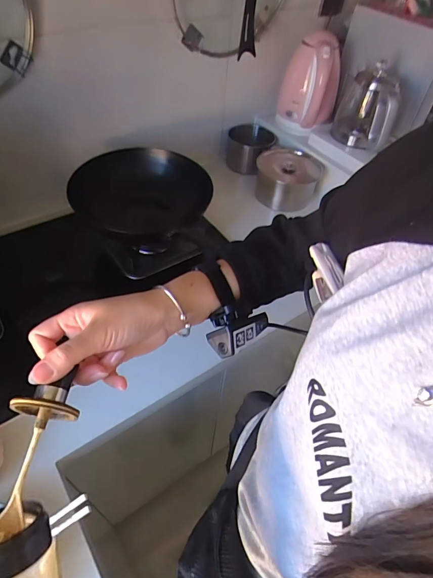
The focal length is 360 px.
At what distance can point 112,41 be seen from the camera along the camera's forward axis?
0.717 m

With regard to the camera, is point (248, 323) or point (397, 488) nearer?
point (397, 488)

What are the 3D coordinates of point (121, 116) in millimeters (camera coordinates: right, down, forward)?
(-278, -503, 1051)

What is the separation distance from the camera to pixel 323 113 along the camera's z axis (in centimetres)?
106.0

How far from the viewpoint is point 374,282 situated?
25.2 cm

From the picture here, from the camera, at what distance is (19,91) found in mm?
697

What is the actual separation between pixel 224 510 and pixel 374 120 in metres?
0.932

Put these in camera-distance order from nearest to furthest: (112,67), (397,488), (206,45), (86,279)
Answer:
(397,488)
(112,67)
(206,45)
(86,279)

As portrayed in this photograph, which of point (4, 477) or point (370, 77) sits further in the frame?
point (370, 77)

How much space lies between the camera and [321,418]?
242mm

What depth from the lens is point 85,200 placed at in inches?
32.34

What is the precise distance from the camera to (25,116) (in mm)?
739

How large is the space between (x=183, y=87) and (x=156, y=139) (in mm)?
165

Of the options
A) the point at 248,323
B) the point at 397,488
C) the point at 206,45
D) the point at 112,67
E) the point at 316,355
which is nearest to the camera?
the point at 397,488

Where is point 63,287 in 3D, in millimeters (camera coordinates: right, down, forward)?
(-437, -4, 1032)

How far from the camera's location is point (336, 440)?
0.230 m

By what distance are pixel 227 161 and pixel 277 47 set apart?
1.242ft

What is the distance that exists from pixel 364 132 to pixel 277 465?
92.5cm

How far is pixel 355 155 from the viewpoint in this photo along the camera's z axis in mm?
981

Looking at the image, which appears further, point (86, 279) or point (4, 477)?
point (86, 279)

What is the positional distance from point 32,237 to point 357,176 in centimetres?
82.5

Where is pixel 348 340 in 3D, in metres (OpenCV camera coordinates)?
(0.090, 0.035, 0.244)

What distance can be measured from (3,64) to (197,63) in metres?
0.481
